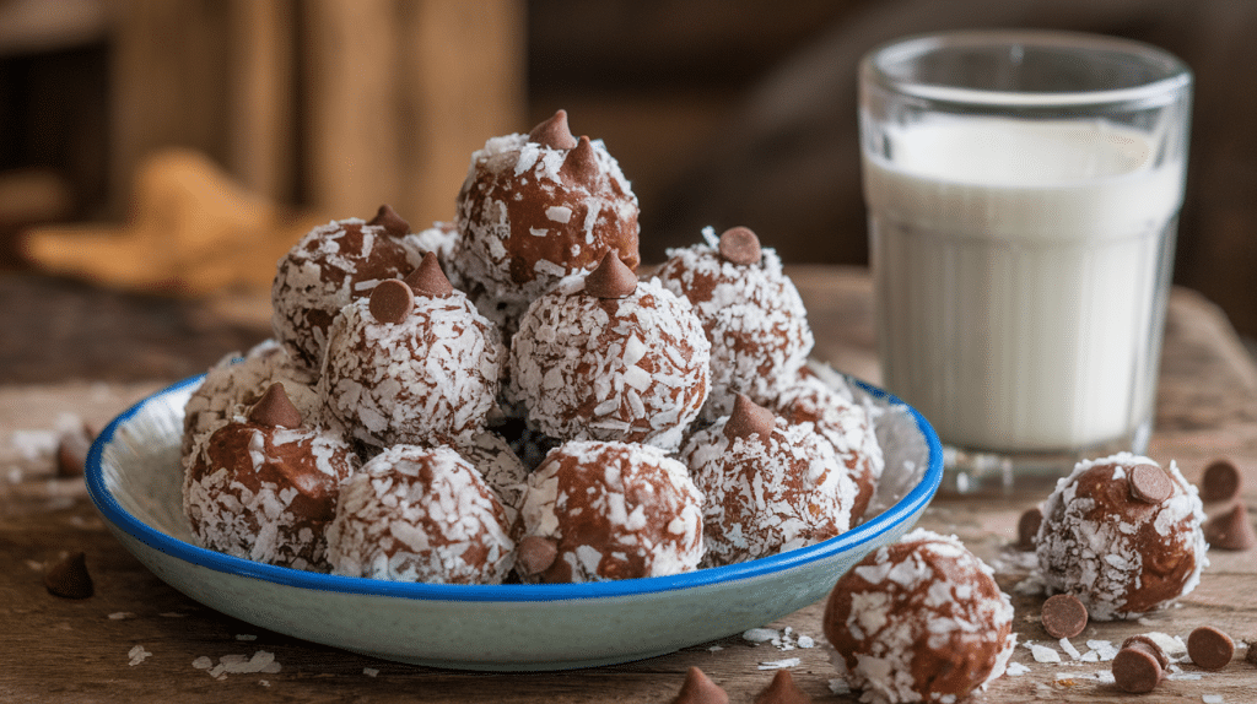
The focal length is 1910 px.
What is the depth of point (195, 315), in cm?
60.8
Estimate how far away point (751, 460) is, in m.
0.351
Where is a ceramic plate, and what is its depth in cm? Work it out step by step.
Location: (489, 608)
Edges: (112, 528), (910, 528)
Size in pixels = 910 - 112 = 798 px
Real size: about 13.8 cm
Depth = focal length * real size / size in pixels = 1910 * 13.8 / 798 = 33.0 cm
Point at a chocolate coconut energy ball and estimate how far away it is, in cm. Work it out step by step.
Location: (610, 359)
Edges: (512, 341), (705, 377)
Size in pixels = sqrt((705 - 512)^2 + (377 - 341)^2) = 196 px
Real size: about 3.6 cm
Depth = focal length * real size / size in pixels = 1910 * 3.6 / 196 = 35.1 cm
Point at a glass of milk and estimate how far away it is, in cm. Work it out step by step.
Location: (1023, 238)
Edges: (1018, 32), (1026, 483)
Size in pixels = sqrt((1026 - 1018)^2 + (483 - 32)^2) = 451 px
Real size: about 10.9 cm
Depth = focal length * real size / size in pixels = 1910 * 10.9 / 451 = 46.2 cm
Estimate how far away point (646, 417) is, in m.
0.349
